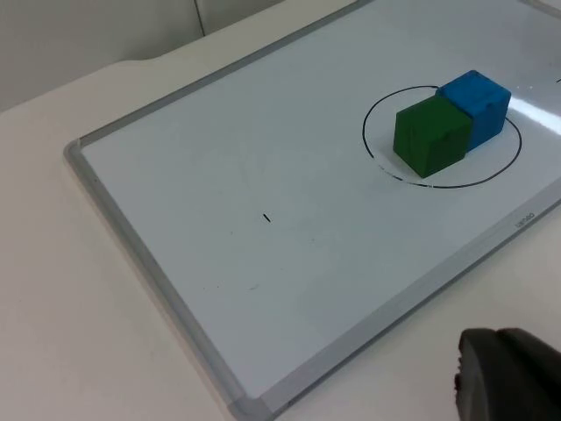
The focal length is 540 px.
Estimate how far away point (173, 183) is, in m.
0.551
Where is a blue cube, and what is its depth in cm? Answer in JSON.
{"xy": [482, 98], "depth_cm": 50.3}
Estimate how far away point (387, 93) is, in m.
0.605
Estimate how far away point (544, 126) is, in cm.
54.3
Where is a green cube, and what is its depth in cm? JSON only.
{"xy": [431, 138], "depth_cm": 48.1}
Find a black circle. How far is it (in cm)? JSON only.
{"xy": [422, 87], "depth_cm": 60.4}
